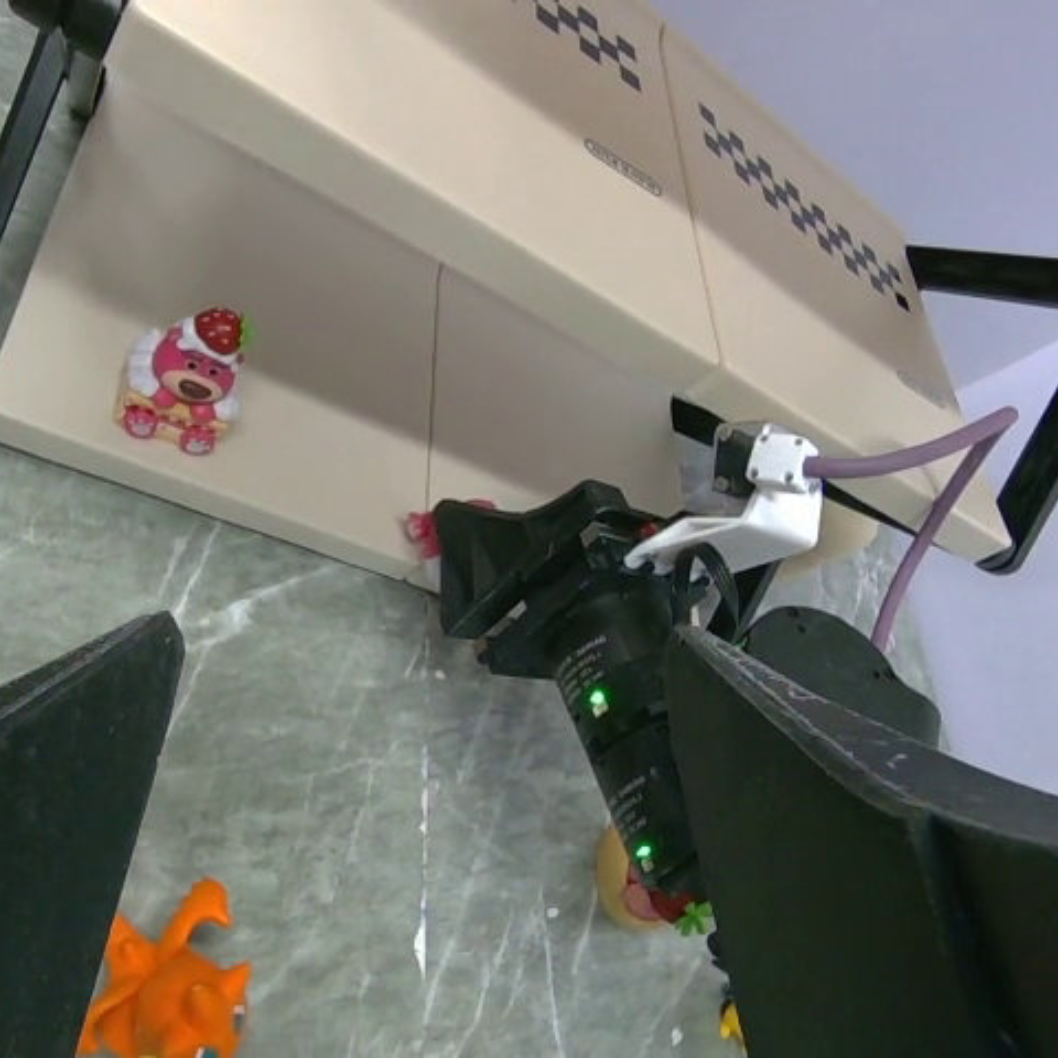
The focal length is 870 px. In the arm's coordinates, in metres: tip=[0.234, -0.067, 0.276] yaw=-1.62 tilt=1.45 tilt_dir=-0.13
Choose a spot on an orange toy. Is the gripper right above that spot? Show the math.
Orange toy: pixel (170, 1003)
Going straight down, the gripper lands at: (34, 860)
Gap right in the picture: about 0.046 m
Gap up in the picture: about -0.050 m
Picture right, in the arm's axes = (cos(yaw), sin(yaw)) = (cos(-1.62), sin(-1.62)) = (-0.049, -0.999)
Picture up, in the arm's axes = (-sin(yaw), cos(yaw)) = (0.999, -0.049)
Move = gap right * picture right + gap up * picture up = 0.046 * (-0.049, -0.999) + (-0.050) * (0.999, -0.049) = (-0.052, -0.044) m
New position = tip + move = (0.234, -0.067) + (-0.052, -0.044) = (0.182, -0.111) m
Length of the move = sqrt((-0.052)^2 + (-0.044)^2) = 0.068 m
Lined up (within 0.02 m)? 0.068 >= 0.02, so no
